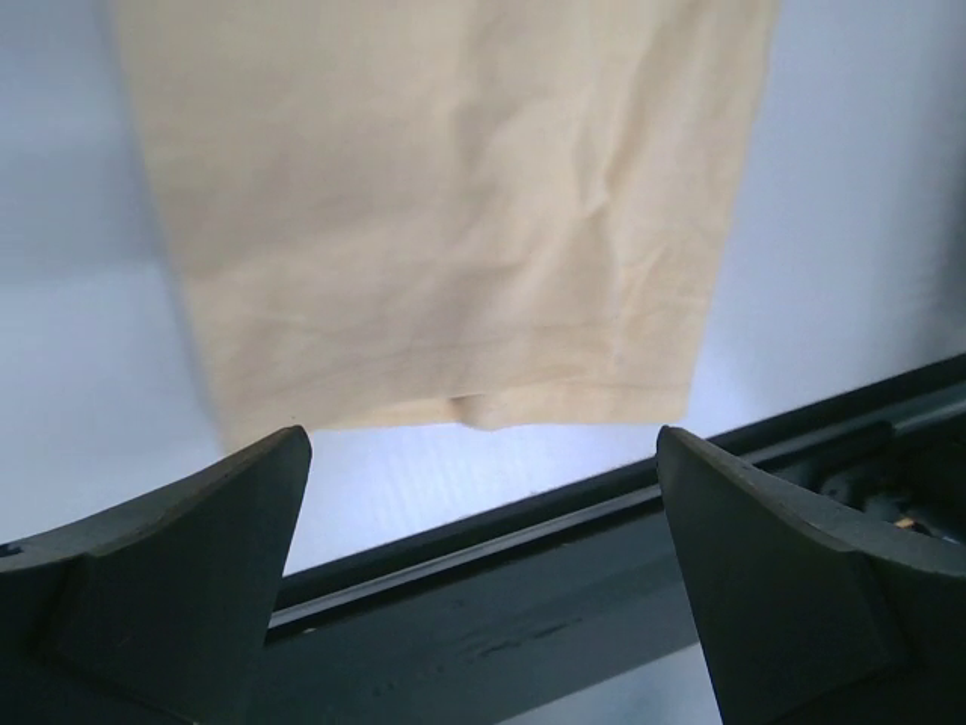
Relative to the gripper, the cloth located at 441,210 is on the left.
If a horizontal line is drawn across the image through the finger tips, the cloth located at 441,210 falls above it.
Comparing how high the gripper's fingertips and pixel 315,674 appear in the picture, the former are higher.
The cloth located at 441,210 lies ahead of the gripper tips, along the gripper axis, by 11 cm.
